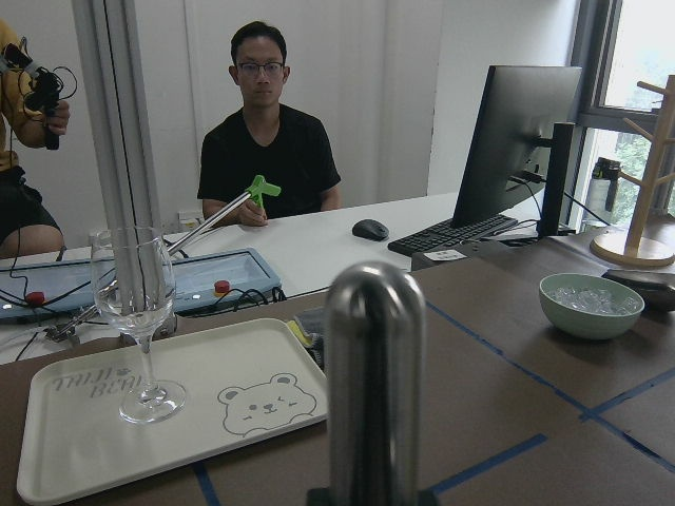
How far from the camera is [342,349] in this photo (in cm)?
10.4

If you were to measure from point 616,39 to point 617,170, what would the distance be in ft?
6.120

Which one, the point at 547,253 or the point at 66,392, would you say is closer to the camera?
the point at 66,392

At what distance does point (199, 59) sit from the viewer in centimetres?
236.9

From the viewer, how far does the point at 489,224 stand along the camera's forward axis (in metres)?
1.427

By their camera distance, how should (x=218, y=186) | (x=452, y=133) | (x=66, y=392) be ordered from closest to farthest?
1. (x=66, y=392)
2. (x=218, y=186)
3. (x=452, y=133)

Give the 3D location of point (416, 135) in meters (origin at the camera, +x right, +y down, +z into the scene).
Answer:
(0.385, -0.594, 2.419)

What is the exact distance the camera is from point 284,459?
0.469m

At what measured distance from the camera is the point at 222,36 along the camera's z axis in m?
2.387

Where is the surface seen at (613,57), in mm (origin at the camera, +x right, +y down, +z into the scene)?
(1485, -1072, 2636)

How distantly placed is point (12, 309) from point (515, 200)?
1081mm

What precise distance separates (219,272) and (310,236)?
0.354 m

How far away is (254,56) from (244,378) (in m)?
1.280

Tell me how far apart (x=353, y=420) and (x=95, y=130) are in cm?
54.7

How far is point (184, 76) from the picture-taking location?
2.360 metres

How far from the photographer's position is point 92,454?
0.467 meters

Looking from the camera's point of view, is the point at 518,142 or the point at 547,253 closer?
the point at 547,253

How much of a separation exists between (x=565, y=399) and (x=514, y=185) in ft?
2.188

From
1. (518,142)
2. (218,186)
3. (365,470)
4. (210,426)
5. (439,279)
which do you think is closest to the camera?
(365,470)

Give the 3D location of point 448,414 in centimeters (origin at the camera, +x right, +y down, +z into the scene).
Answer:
(12.0, 17.2, 53.2)

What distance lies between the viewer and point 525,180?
117.8 cm

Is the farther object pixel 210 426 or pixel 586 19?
pixel 586 19

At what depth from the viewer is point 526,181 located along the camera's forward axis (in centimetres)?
117.9
